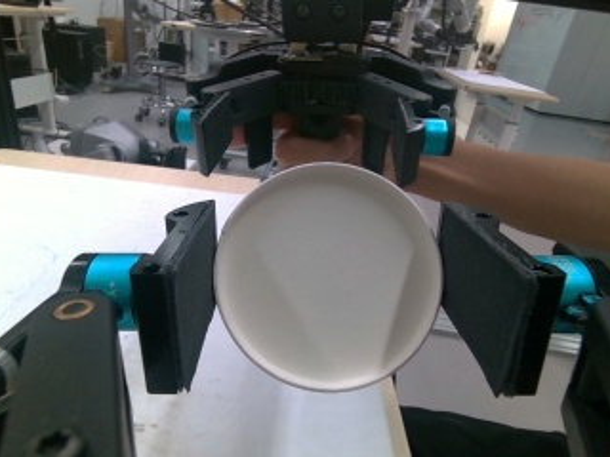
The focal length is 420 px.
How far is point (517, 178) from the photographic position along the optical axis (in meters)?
0.311

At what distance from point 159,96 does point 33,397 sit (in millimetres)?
3845

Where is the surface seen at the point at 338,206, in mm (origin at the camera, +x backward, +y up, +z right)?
(-92, 5, 7)

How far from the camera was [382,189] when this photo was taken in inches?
3.65

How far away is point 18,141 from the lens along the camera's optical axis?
4.092 ft

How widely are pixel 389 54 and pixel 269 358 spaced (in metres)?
0.192

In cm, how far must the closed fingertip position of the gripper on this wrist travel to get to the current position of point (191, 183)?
54.2

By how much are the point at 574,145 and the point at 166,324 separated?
472.5 centimetres

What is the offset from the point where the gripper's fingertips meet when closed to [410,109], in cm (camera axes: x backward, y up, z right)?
(-6.7, 5.9, 4.0)

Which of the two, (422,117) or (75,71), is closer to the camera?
(422,117)

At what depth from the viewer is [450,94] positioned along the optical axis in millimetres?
195

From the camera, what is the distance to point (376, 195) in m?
0.093

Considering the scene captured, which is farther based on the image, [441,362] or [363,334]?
[441,362]

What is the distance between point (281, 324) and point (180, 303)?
0.084 ft

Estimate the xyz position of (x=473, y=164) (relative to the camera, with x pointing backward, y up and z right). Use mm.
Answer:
(-311, 47, 125)

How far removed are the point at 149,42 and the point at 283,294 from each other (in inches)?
172.53

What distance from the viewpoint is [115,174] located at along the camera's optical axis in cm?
62.9

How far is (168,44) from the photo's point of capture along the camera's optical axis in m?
3.510

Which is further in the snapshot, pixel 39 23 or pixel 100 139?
pixel 39 23

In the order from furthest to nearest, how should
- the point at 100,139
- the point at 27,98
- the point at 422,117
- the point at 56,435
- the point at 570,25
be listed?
the point at 570,25 → the point at 27,98 → the point at 100,139 → the point at 422,117 → the point at 56,435

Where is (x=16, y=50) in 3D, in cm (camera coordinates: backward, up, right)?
(-231.4, 103.2, -167.2)

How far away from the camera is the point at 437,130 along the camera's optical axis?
0.169 metres

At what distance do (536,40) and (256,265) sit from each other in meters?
5.395

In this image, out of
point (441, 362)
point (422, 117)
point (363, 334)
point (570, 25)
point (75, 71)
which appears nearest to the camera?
point (363, 334)

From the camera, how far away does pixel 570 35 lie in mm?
4264

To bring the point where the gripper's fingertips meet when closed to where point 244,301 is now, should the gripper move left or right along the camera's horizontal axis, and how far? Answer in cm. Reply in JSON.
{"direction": "left", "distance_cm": 1.9}

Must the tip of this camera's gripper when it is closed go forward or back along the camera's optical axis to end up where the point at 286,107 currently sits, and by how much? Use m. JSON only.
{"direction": "forward", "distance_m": 0.111}
